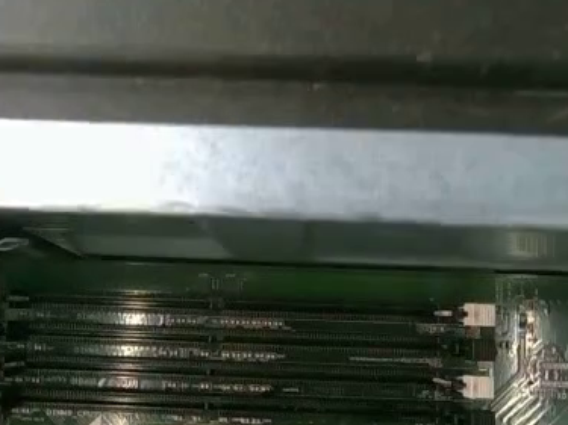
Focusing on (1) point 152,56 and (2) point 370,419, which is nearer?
(1) point 152,56

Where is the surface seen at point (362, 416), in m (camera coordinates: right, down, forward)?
(0.024, 0.063, 0.181)

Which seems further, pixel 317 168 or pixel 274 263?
pixel 274 263

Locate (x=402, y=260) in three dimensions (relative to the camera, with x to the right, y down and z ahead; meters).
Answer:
(0.036, 0.015, 0.183)

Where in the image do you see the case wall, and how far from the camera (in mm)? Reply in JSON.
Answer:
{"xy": [297, 180], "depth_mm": 43}

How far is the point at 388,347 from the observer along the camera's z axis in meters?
0.18

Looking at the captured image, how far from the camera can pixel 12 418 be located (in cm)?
18.4

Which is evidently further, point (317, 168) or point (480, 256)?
point (480, 256)

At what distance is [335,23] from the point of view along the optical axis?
0.04 meters

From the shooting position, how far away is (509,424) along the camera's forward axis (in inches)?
7.14

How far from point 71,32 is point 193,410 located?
158mm

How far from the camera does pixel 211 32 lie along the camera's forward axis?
0.04 metres

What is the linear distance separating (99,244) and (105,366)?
0.04m

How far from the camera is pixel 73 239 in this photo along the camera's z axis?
0.18 meters

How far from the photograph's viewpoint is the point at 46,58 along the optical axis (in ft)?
0.14

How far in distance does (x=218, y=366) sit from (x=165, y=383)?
0.057 ft

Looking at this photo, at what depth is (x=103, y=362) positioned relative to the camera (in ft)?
0.61

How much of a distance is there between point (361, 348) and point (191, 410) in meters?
0.06
